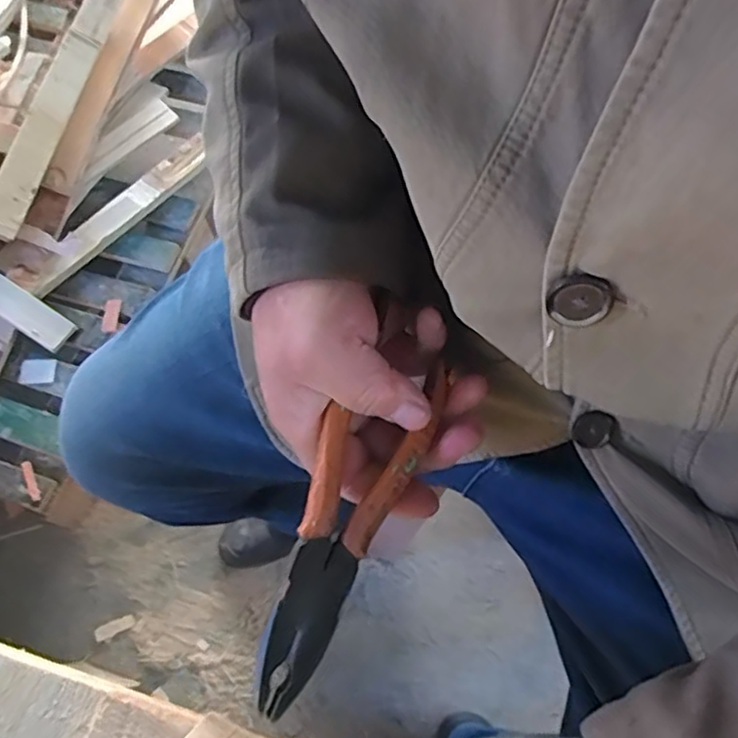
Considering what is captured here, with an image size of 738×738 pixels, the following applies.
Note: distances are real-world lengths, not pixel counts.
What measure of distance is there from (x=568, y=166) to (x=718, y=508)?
20.2 cm

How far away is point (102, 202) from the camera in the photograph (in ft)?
3.221

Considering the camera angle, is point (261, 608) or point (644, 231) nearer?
point (644, 231)

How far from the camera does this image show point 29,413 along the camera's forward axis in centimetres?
87.7

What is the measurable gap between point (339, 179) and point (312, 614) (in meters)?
0.202

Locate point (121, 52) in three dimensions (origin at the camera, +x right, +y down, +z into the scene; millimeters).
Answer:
(-412, -526, 1037)

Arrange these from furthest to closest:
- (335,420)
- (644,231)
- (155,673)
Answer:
1. (155,673)
2. (335,420)
3. (644,231)

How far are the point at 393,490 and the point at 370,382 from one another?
0.176 ft

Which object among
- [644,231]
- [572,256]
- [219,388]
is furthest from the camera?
[219,388]

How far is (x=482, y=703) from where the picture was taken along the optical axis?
2.756 feet

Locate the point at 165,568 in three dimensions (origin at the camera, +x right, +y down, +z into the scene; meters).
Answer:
(-0.293, 0.285, 0.914)

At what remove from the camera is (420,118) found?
210 mm

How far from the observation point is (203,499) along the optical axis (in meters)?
0.530

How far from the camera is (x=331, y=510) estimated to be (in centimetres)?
29.0

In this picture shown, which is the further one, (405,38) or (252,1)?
(252,1)

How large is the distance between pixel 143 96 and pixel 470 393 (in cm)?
97.9

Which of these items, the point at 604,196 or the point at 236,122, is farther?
the point at 236,122

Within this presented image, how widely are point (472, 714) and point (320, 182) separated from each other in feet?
2.508

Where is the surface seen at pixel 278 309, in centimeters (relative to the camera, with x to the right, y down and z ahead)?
(-4.1, -2.7, 29.0)

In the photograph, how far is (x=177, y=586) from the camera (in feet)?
2.975

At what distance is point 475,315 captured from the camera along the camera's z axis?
0.786 ft

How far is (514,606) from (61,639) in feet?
2.028

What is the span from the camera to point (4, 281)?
2.998ft
